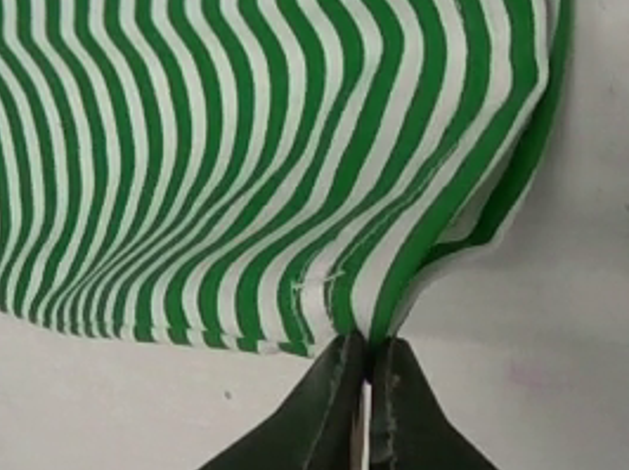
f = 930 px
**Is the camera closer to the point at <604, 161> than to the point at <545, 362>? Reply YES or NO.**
YES

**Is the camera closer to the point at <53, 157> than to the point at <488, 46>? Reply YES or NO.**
NO

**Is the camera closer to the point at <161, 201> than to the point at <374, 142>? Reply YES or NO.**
NO

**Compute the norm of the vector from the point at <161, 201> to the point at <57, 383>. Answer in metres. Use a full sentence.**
From the point at <161, 201> to the point at <57, 383> it is 0.096 meters.

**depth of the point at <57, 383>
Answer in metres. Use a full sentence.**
Judging by eye, the point at <57, 383> is 0.294 meters from the camera.

